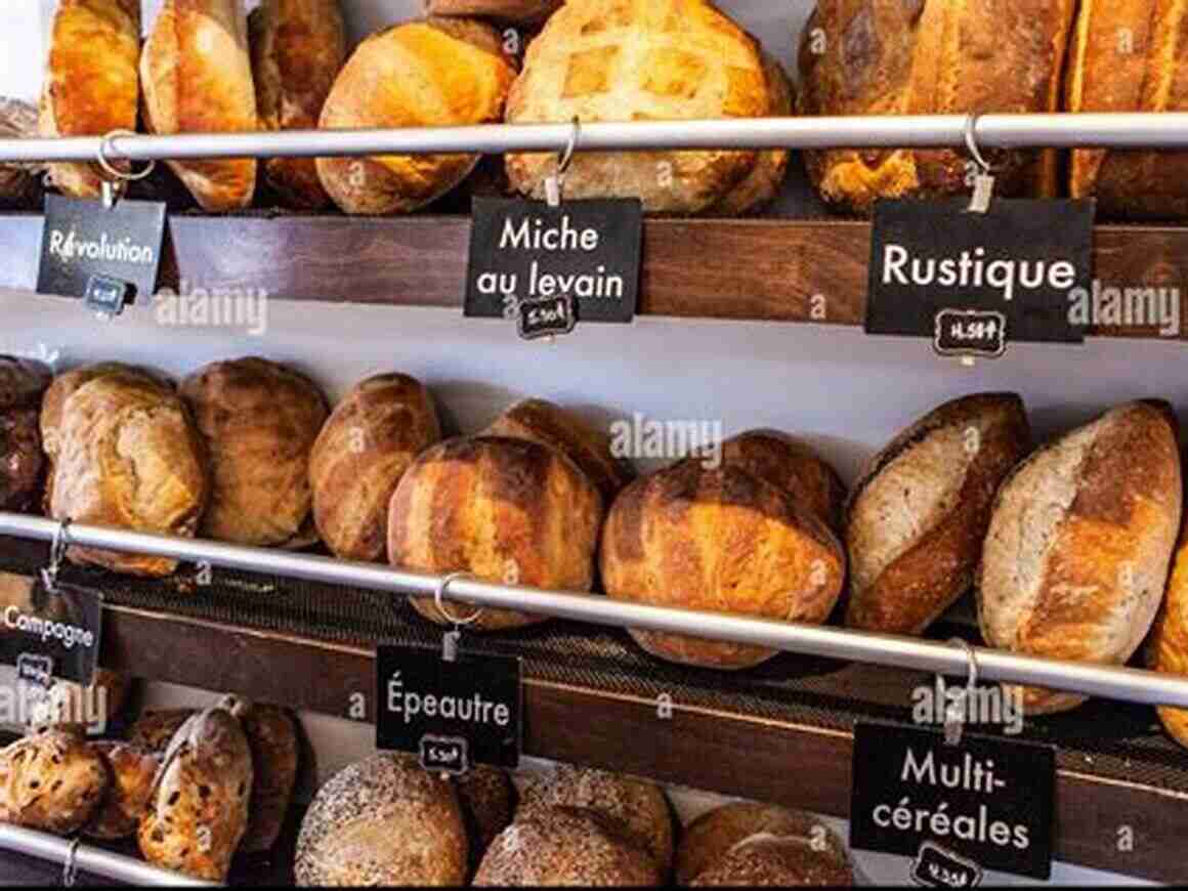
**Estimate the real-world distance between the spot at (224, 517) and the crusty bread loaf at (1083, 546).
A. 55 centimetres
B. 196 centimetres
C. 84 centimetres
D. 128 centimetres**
C

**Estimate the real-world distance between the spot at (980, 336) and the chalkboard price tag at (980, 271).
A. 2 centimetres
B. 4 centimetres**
B

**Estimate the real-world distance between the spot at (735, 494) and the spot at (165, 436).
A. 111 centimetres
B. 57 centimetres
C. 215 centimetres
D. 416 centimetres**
B

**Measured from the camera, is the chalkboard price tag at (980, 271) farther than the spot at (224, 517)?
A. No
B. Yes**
A

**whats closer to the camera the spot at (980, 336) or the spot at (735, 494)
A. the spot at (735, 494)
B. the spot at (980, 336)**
B

